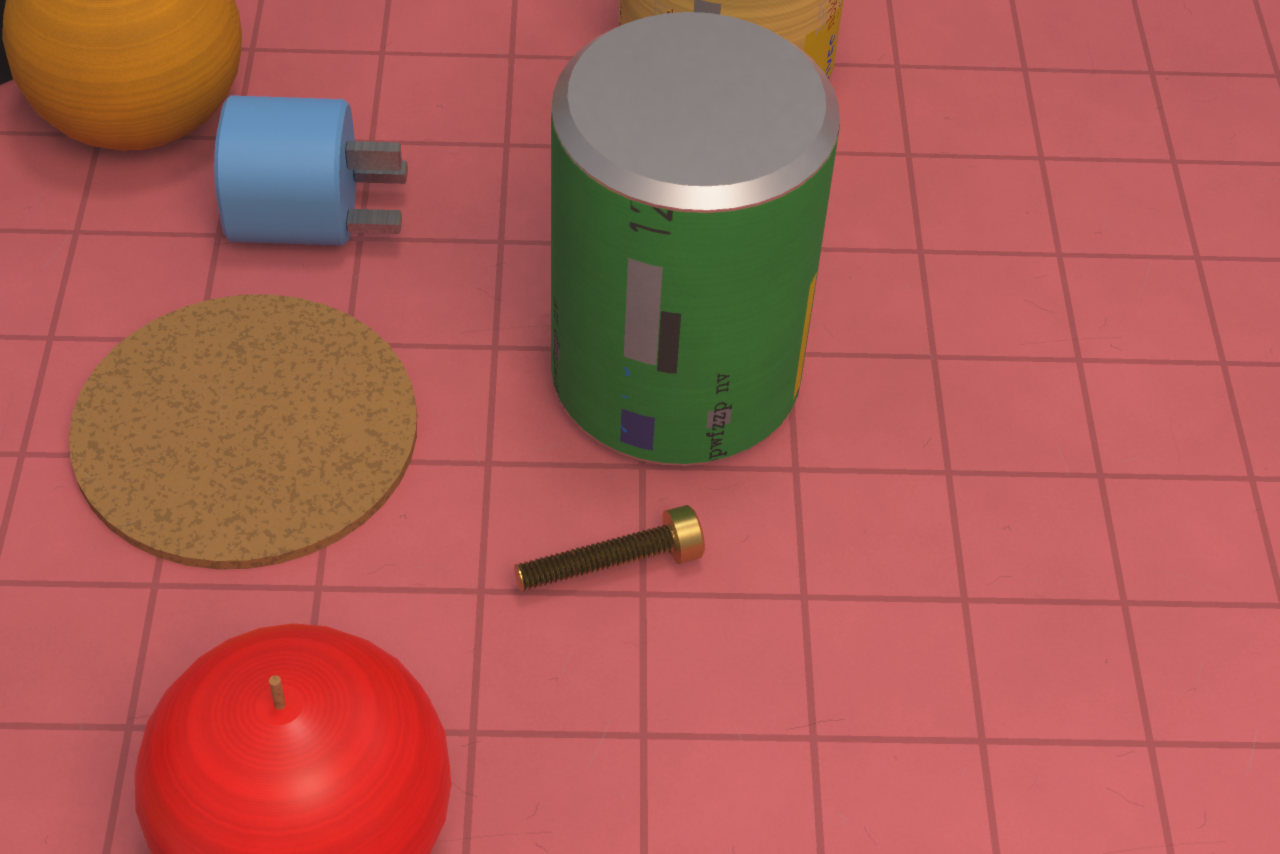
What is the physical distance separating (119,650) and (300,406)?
90mm

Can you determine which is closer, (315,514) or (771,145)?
(771,145)

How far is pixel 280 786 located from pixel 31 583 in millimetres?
142

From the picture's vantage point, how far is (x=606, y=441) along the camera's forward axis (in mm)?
569

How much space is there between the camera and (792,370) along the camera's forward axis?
562 mm

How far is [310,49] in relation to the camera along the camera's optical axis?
0.680 metres

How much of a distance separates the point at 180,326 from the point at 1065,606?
26.9 cm

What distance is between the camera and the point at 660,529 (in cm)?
54.6

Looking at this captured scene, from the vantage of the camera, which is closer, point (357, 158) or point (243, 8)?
point (357, 158)

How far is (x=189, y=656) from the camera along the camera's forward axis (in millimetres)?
527

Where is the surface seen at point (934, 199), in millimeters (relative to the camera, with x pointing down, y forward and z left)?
(-73, 645, -95)

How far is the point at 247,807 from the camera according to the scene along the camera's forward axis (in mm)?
432

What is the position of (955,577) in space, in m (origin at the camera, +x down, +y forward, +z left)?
(0.042, 0.551, -0.087)

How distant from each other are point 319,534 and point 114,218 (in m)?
0.145

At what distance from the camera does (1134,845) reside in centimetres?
50.2

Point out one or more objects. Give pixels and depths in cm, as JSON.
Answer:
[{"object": "coaster", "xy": [243, 431], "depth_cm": 57.0}, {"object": "plug", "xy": [298, 172], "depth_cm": 59.1}]

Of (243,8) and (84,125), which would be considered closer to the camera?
(84,125)

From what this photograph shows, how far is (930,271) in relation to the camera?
62.5cm
